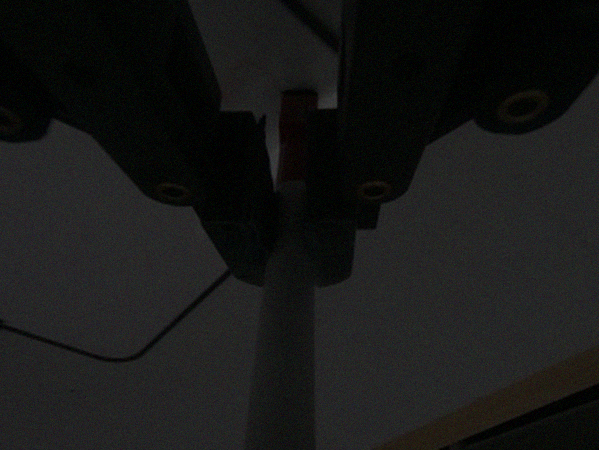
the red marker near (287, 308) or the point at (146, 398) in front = red marker near (287, 308)
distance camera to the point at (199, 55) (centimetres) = 8
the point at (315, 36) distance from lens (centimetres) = 12
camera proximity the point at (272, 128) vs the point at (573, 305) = point at (272, 128)
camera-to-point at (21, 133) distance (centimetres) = 6
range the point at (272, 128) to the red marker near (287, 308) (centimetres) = 7
